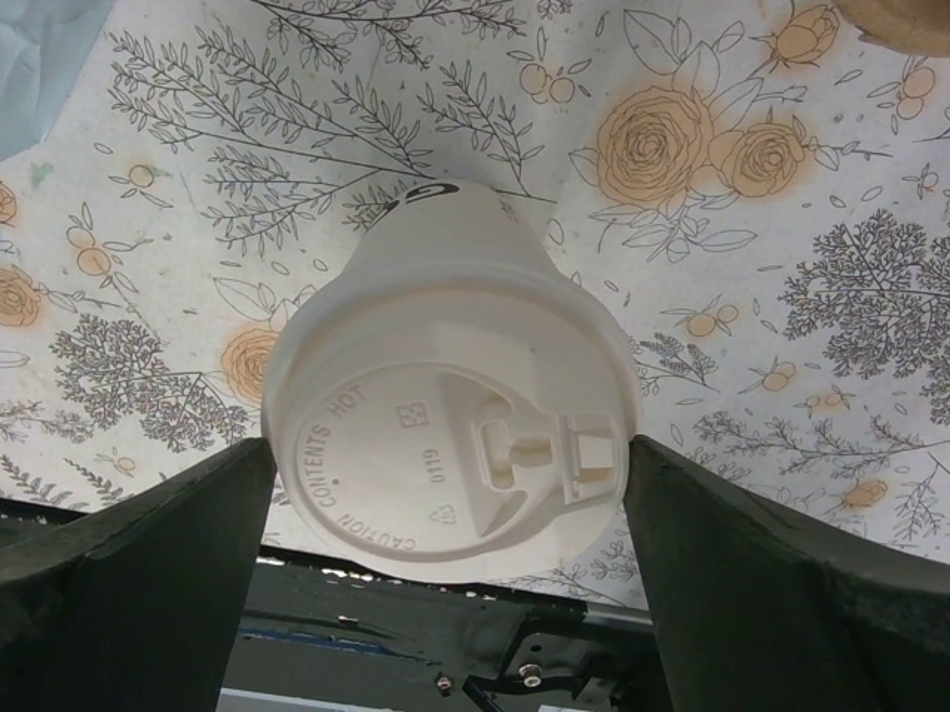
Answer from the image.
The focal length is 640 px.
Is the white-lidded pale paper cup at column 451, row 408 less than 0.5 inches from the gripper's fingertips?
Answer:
Nope.
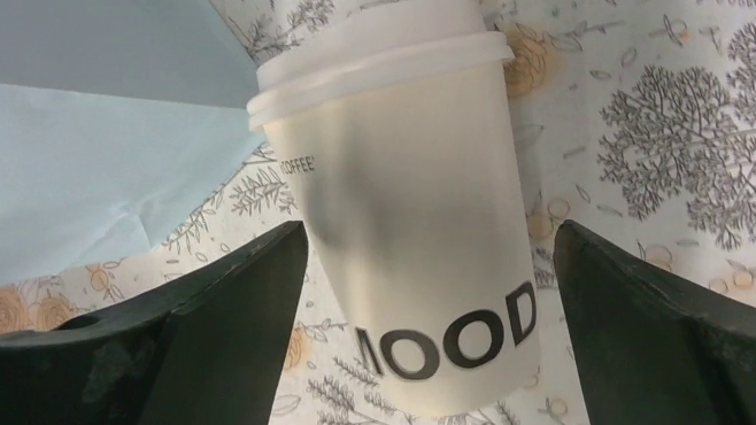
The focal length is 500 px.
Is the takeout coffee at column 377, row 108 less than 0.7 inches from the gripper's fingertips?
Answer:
Nope.
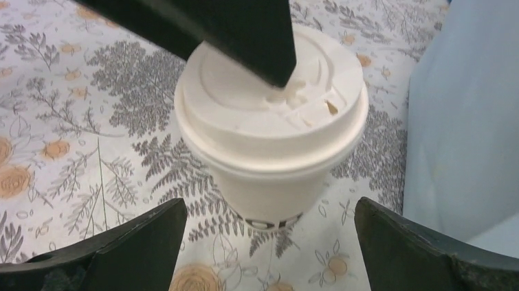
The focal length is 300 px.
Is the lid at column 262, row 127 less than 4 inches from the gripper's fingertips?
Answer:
Yep.
